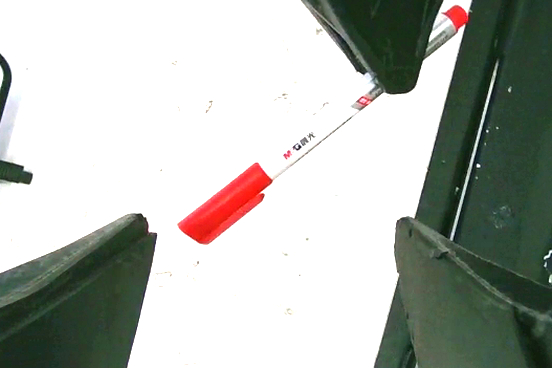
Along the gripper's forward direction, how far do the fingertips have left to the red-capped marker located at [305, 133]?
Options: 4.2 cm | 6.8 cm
4.2 cm

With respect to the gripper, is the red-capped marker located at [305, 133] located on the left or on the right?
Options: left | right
right

